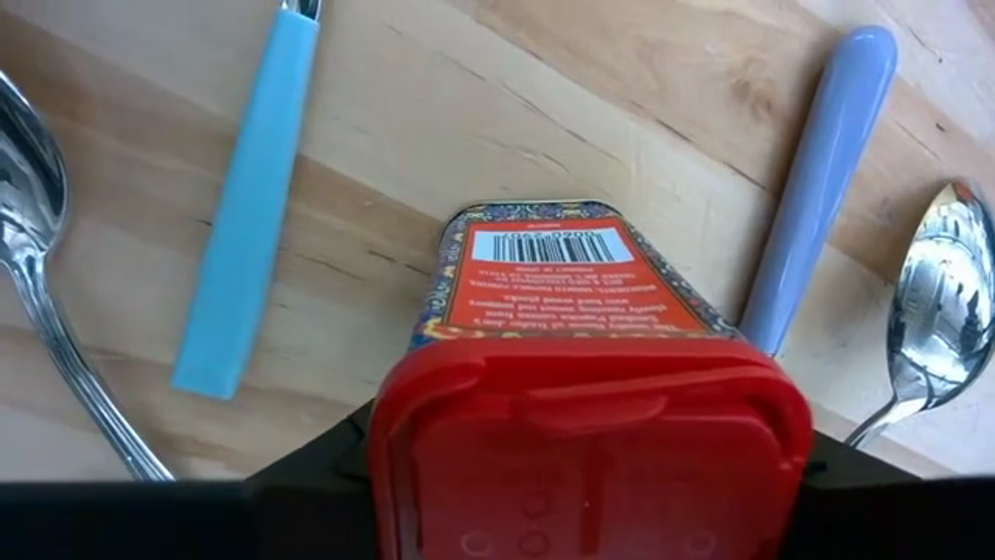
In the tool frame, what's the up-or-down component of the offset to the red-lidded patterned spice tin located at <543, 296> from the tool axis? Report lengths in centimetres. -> up by 3.1
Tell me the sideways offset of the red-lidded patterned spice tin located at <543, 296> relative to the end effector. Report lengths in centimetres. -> left by 0.4
